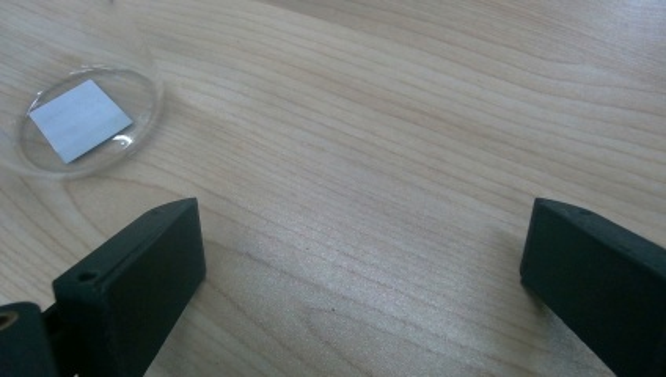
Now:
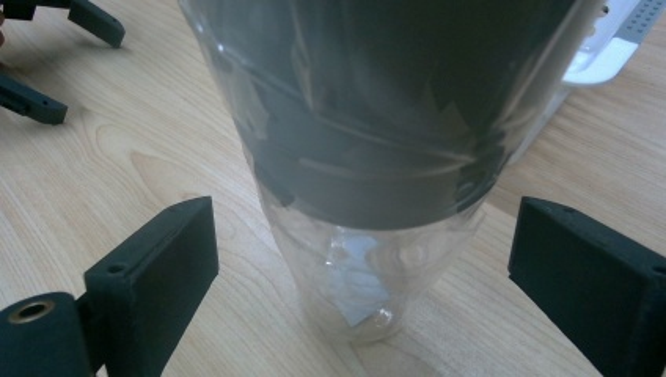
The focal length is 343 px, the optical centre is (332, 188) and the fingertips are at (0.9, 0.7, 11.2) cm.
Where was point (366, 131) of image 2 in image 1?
out of view
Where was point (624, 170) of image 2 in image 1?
out of view
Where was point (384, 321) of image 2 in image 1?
[119, 147]
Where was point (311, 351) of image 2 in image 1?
[3, 206]
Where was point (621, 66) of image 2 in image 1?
out of view
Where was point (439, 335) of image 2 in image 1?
[193, 156]
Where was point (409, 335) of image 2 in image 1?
[151, 161]
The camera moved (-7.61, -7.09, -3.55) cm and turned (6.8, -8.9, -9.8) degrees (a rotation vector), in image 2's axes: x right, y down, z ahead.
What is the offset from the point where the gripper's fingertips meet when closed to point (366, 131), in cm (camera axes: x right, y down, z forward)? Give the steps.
Match in image 1: out of view, so can't triangulate
Estimated depth ≈ 9.3 cm
Right of the camera = (x - centre x) * depth / focal length = (366 - 332) * 9.3 / 343 = 0.9 cm
Down from the camera = (y - centre y) * depth / focal length = (131 - 188) * 9.3 / 343 = -1.5 cm
From the fingertips = (right, down, depth) - fingertips = (0.9, -1.5, 9.3) - (0.9, 0.7, 11.2) = (0.0, -2.2, -1.9) cm
Between the fingers? no
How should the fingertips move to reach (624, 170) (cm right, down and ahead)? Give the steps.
Match in image 1: out of view, so can't triangulate
Estimated depth ≈ 20.5 cm
Right of the camera ≈ 17.7 cm
Down from the camera ≈ -1.1 cm
From the fingertips = (right, down, depth) - fingertips = (17.7, -1.1, 20.5) - (0.9, 0.7, 11.2) = (16.8, -1.8, 9.3) cm
Between the fingers? no
